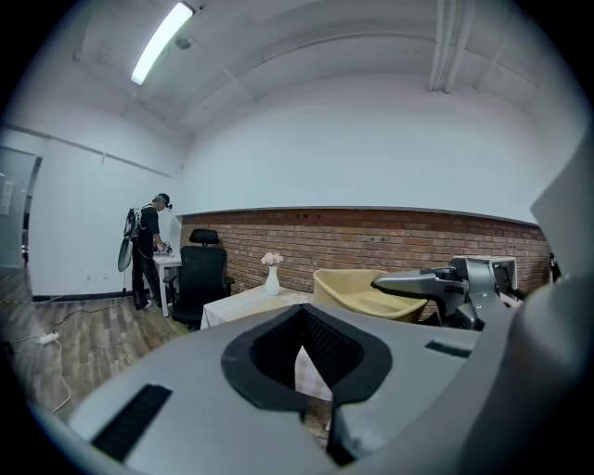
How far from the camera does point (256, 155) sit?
1380mm

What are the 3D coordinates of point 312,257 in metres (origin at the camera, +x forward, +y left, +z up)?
(1.215, -0.123, -0.183)

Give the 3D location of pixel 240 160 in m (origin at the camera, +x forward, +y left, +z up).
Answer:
(1.476, 0.679, 0.897)

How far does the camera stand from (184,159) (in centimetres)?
219.2

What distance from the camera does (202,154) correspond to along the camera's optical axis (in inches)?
74.83

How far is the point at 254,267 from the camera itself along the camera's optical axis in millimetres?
1443

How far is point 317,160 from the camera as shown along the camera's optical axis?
1.103 m

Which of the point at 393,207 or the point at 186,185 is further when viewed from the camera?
the point at 186,185

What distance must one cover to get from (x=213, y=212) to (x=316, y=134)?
5.246 feet

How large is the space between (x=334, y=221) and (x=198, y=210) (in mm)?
1870

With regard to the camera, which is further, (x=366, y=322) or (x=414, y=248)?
(x=414, y=248)

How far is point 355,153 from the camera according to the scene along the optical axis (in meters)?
0.983

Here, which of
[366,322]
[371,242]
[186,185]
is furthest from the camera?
[186,185]

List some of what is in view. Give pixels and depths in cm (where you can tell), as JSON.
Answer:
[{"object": "table", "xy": [244, 303], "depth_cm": 75.6}, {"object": "container", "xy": [363, 291]}]

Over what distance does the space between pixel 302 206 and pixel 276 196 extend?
280mm

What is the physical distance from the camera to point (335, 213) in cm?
116.7

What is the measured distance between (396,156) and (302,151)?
800mm

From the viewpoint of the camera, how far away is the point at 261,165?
1340 mm
